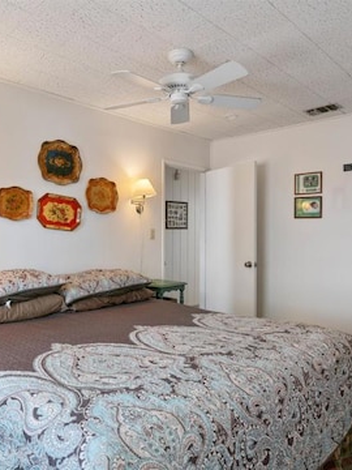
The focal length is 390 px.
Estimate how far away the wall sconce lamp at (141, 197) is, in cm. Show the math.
Edge pixels: (141, 178), (141, 214)
Actual span ≈ 35.3 cm
Apparent span = 214 - 178 = 36 px
Depth = focal length · actual span / apparent span = 390 · 35.3 / 36 = 382.4 cm
